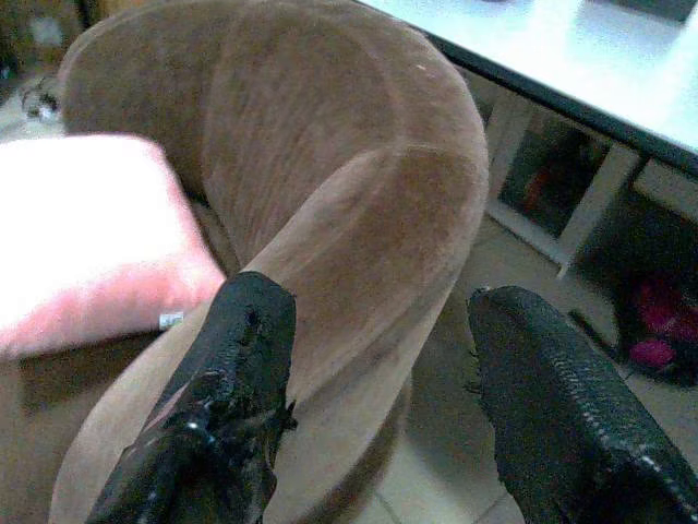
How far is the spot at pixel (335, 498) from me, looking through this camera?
It's about 52.6 cm away.
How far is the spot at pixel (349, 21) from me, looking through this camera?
It's about 56.3 cm away.
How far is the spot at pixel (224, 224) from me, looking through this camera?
It's about 72.7 cm away.
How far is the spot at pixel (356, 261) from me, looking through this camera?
It's about 30.9 cm away.
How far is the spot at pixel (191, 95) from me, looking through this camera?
It's about 72.3 cm away.
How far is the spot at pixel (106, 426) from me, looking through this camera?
It's about 29.1 cm away.
